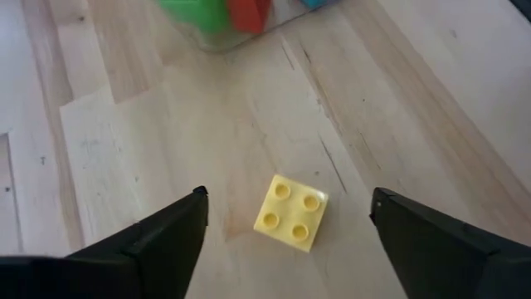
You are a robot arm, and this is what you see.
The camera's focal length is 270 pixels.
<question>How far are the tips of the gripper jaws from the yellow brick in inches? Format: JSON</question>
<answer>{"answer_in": 1.2}</answer>
